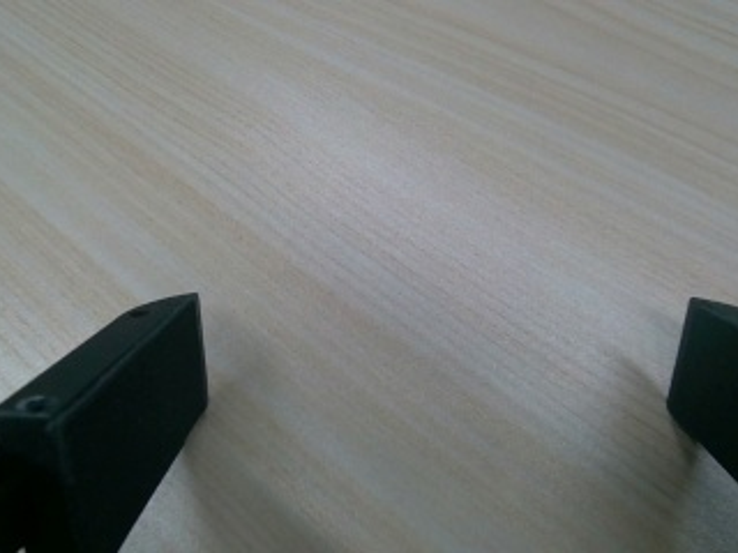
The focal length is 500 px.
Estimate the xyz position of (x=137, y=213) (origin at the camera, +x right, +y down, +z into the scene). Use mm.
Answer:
(-56, -15, 122)

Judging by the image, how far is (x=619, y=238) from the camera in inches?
4.48

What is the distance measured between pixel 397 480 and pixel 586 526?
35mm

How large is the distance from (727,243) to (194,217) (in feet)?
0.409

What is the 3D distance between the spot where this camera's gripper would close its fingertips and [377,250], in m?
0.017

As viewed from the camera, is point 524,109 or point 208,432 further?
point 524,109

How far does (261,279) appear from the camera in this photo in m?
0.112

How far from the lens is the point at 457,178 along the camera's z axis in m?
0.123

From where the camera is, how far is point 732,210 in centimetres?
11.6

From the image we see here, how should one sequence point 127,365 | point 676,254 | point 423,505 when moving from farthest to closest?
1. point 676,254
2. point 423,505
3. point 127,365

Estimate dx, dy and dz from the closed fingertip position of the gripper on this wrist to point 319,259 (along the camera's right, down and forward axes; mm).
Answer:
(-24, -10, 2)

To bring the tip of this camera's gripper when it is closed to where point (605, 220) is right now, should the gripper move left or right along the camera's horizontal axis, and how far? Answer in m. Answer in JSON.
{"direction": "right", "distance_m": 0.043}

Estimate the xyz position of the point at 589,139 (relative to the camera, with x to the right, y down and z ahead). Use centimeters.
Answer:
(5.7, -3.6, 12.8)

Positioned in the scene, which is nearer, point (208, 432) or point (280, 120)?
point (208, 432)

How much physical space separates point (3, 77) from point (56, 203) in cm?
5.2

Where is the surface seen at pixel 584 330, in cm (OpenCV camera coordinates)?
(4.6, 1.1, 10.4)

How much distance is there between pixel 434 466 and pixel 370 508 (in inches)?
0.55

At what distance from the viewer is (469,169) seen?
0.124 metres

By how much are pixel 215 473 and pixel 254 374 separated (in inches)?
0.78

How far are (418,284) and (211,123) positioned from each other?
0.072m

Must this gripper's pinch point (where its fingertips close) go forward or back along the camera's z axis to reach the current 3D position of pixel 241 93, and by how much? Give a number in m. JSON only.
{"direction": "forward", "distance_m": 0.027}

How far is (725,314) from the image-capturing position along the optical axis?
0.072m

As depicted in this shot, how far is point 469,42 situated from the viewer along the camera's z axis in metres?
0.146

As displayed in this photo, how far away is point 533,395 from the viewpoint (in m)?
0.099

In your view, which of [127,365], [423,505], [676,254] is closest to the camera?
[127,365]

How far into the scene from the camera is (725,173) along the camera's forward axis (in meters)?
0.121

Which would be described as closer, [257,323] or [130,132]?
[257,323]
